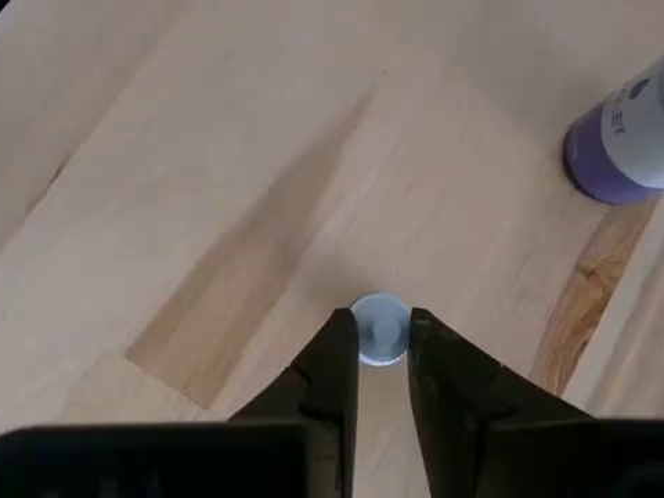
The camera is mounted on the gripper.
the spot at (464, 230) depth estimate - 15 cm
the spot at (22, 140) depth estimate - 15 cm
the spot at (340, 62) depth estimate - 16 cm
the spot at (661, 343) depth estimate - 15 cm
